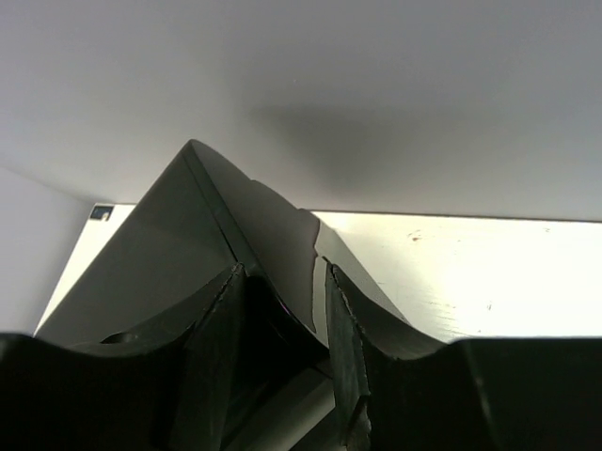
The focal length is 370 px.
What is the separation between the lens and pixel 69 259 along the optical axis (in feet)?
2.739

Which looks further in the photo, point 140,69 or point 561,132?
point 140,69

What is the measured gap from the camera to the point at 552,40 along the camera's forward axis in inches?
5.28

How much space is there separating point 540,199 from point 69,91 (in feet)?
1.209

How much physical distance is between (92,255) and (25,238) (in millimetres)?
175

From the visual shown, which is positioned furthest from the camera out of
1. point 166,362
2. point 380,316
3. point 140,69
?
point 140,69

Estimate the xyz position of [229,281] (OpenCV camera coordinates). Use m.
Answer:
(-0.024, 0.016, 0.120)

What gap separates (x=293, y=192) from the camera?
1.235ft

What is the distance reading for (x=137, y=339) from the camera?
0.239 feet

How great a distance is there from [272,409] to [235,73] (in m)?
0.177

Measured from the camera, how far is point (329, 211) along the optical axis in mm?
390

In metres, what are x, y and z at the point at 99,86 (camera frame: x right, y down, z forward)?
(-0.154, -0.110, 0.278)

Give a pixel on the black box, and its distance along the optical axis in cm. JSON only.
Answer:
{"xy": [179, 244], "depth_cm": 18.9}

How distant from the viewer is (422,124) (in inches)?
8.09

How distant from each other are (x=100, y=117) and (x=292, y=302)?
301 millimetres

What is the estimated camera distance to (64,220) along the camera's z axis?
0.826 metres

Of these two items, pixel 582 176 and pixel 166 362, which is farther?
pixel 582 176

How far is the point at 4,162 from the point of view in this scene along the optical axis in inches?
27.05
